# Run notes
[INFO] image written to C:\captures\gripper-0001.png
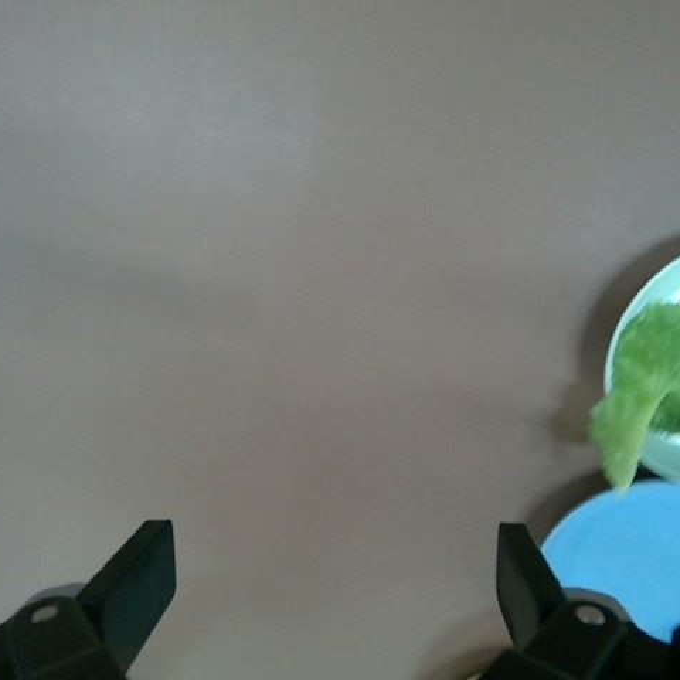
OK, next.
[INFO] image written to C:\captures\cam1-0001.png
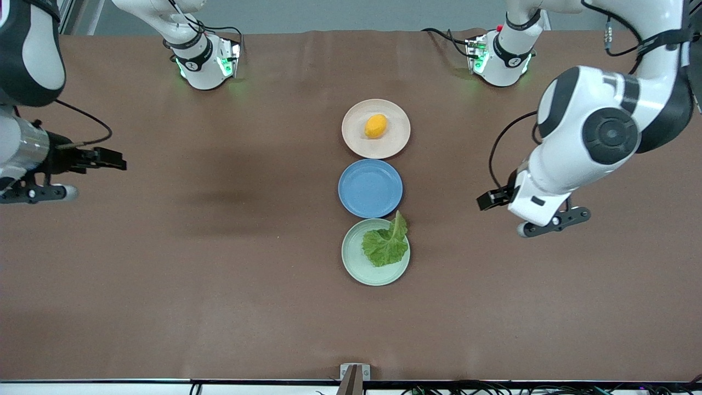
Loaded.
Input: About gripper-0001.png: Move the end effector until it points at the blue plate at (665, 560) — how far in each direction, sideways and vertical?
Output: Right by 263 mm / down by 148 mm.
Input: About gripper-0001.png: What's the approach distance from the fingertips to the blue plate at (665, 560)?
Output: 292 mm.
